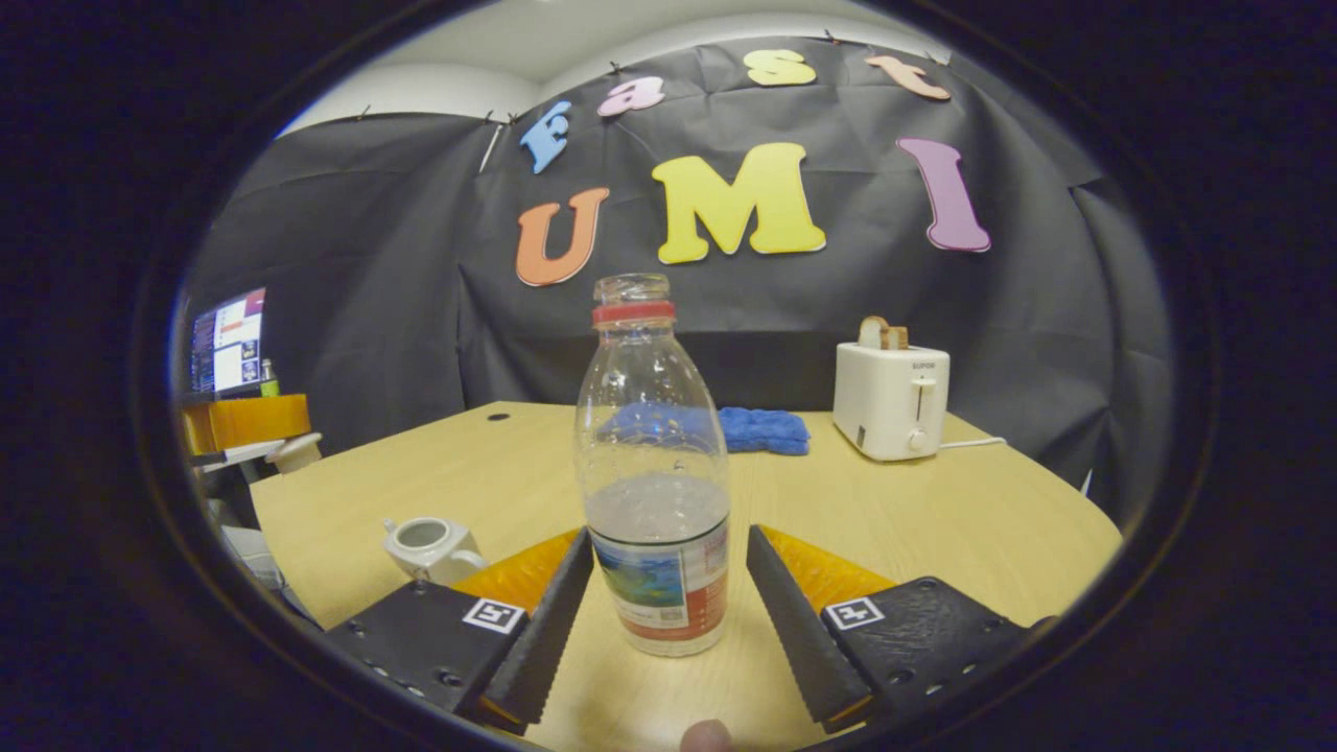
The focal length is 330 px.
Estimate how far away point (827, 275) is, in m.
0.58
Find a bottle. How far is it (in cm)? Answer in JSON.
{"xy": [652, 461], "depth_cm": 11.5}
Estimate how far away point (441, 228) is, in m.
0.97
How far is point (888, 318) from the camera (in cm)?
54.2
